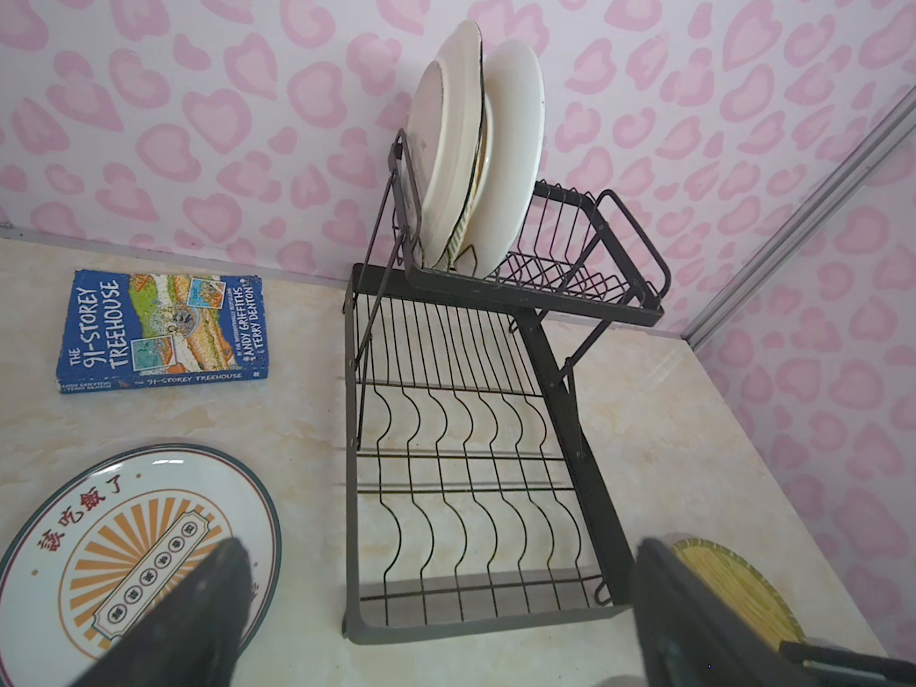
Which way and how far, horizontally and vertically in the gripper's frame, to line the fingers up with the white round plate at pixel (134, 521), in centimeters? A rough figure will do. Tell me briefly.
Shift 26 centimeters to the left and 25 centimeters down.
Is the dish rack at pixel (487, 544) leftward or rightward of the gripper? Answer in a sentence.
With the gripper as reference, the dish rack at pixel (487, 544) sits to the right.
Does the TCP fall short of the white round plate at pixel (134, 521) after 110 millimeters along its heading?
Yes
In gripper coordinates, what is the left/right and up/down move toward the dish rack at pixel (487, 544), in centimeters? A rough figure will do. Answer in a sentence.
Move the gripper 6 centimeters to the right and 35 centimeters down.
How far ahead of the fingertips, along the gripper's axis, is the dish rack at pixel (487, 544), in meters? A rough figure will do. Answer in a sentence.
To be level with the dish rack at pixel (487, 544), the gripper must still advance 0.27 meters.
